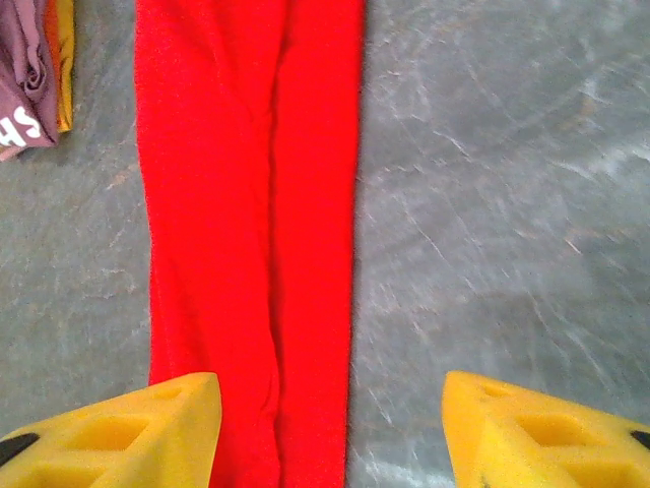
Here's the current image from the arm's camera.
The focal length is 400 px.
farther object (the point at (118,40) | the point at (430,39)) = The point at (118,40)
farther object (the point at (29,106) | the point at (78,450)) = The point at (29,106)
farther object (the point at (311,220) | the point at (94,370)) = The point at (94,370)
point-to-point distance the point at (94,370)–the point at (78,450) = 37.7 cm
